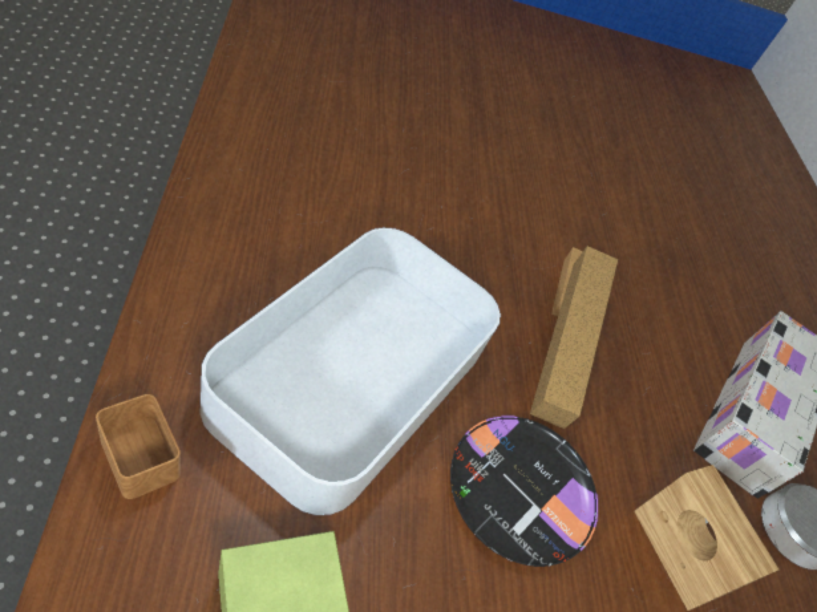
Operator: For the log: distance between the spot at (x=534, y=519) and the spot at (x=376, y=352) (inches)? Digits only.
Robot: 9.2
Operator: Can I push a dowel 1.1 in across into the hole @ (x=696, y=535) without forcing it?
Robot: yes
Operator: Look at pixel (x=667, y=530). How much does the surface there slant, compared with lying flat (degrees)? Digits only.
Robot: 90
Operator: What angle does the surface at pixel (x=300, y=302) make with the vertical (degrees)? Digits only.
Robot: 0
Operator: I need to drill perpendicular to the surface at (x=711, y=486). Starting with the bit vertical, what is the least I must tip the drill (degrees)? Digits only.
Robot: 0
